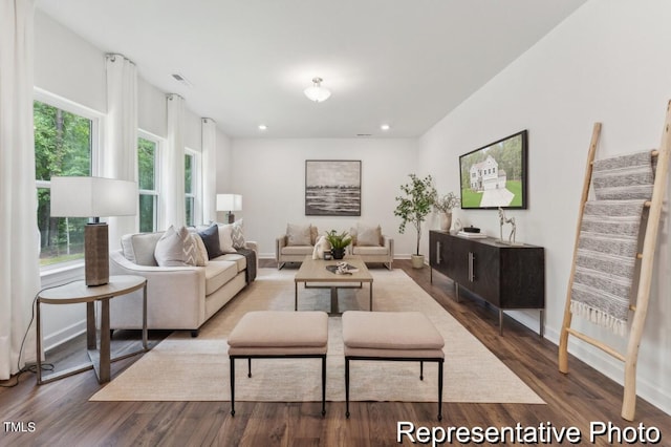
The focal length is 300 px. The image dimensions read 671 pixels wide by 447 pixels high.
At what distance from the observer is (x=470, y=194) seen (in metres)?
4.20

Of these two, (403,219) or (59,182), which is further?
(403,219)

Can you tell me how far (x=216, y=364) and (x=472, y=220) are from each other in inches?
143

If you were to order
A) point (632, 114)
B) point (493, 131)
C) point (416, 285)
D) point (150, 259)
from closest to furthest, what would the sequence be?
1. point (632, 114)
2. point (150, 259)
3. point (493, 131)
4. point (416, 285)

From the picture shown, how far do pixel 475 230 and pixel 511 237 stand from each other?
0.57 m

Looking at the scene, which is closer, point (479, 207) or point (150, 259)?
point (150, 259)

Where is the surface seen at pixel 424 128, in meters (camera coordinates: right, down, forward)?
(1.78, -1.90, 6.03)

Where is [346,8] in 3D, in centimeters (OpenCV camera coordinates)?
(9, -171, 240)

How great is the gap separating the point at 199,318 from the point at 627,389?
308 centimetres

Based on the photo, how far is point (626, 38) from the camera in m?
2.02

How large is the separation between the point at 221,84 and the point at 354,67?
1.77 meters

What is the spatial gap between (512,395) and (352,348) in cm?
110

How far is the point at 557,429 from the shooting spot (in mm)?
1600

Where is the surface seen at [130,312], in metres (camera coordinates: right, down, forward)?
(-1.83, 0.79, 2.68)

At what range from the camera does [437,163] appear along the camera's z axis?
5.70 metres

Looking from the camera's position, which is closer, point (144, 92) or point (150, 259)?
point (150, 259)

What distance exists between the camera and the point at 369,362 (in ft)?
7.50

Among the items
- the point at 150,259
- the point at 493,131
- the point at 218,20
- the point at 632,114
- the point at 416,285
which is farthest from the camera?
the point at 416,285

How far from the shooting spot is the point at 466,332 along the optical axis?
2.87 metres

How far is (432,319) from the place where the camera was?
320cm

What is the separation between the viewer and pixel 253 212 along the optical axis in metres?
6.91

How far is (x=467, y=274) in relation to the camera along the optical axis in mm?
3445

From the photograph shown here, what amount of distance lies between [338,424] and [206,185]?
16.4 feet
